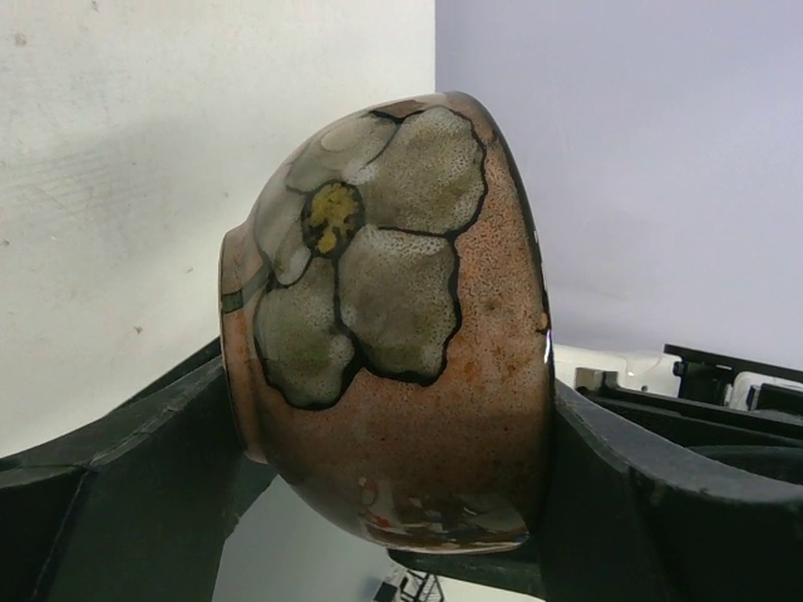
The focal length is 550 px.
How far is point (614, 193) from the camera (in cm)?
66.2
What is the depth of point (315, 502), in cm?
12.3
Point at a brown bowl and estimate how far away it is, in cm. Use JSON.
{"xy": [387, 329], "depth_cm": 10.4}
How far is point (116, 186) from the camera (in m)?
0.29
